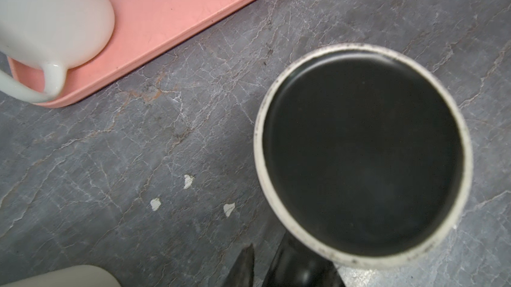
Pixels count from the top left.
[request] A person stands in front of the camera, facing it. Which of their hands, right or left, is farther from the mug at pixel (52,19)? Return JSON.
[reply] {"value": "left"}
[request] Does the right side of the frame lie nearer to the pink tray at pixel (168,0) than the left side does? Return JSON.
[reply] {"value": "no"}
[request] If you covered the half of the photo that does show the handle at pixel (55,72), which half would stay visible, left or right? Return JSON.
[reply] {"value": "right"}
